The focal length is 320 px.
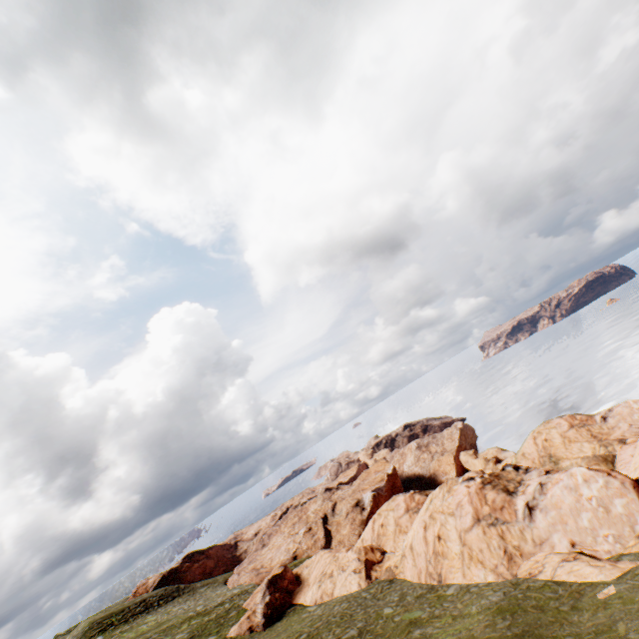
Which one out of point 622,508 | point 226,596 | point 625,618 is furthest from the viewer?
point 226,596

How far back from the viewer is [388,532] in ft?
124

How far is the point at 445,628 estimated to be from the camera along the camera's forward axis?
1750 cm

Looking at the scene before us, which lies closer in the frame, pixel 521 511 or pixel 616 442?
pixel 521 511

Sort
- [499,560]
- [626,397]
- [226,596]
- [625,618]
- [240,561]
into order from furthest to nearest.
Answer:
1. [240,561]
2. [626,397]
3. [226,596]
4. [499,560]
5. [625,618]

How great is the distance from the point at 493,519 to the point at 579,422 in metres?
29.5

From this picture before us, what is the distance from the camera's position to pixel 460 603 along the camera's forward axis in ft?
65.0

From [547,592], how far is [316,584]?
25100 millimetres

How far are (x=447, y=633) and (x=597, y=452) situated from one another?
32.4 meters

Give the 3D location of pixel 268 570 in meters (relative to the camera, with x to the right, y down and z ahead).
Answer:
(-8.38, 40.92, 52.06)

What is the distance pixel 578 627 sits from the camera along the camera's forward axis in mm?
13094

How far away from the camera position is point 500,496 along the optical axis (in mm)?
24375

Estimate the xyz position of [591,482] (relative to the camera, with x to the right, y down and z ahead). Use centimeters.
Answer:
(1802, 1081, 2116)

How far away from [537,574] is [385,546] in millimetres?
20554

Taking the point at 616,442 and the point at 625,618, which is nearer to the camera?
the point at 625,618

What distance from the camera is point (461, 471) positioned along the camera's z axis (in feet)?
224

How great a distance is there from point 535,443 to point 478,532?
28.0m

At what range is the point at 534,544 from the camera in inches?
838

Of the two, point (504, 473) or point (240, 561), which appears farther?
point (240, 561)

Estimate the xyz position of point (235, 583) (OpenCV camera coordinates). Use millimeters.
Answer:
(-14103, 44144, 53406)

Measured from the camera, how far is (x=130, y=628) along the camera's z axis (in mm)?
47938

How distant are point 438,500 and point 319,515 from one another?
41254 millimetres

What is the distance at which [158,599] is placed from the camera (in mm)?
56469
